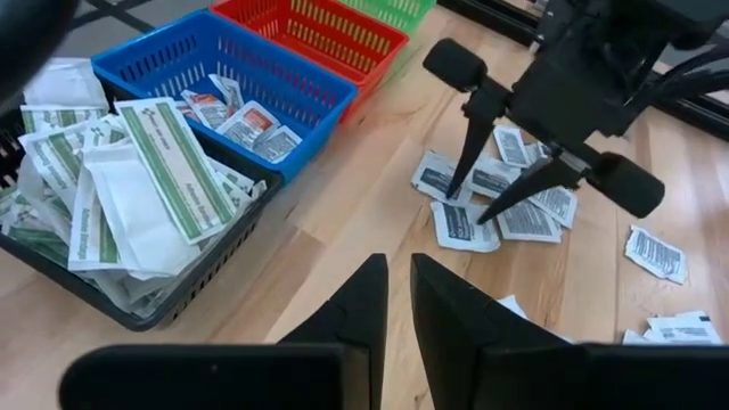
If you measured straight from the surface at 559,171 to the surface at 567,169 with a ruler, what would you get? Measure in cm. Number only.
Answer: 0.5
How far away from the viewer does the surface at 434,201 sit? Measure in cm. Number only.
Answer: 31.5
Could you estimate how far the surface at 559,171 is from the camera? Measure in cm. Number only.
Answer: 25.8
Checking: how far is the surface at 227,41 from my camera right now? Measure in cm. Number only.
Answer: 31.1
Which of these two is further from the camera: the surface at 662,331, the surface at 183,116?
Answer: surface at 662,331
